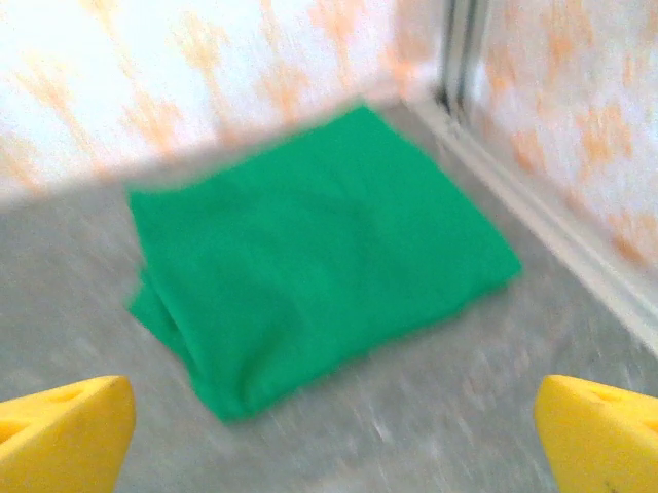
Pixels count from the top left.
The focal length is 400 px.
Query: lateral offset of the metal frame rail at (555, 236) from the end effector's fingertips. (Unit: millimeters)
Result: 173 mm to the right
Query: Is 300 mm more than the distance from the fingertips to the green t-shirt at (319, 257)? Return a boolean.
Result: true
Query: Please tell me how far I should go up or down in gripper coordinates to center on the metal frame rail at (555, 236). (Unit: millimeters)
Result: 59 mm down
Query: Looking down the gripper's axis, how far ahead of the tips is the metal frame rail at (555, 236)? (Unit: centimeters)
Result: 21.3 cm
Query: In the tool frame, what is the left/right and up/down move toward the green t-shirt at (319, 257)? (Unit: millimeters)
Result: 10 mm to the left, 54 mm down
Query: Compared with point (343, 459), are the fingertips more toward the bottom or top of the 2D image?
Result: top
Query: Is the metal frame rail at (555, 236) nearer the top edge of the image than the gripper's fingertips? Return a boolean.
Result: true
